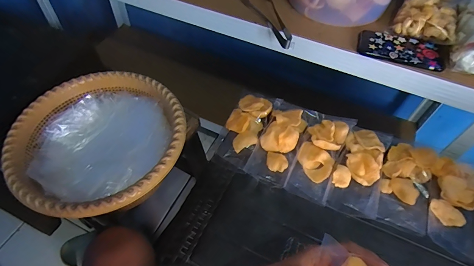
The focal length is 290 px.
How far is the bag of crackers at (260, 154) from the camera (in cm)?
58.9
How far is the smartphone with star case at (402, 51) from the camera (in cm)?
52.7
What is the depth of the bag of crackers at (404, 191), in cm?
53.1
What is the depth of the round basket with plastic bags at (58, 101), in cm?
48.5
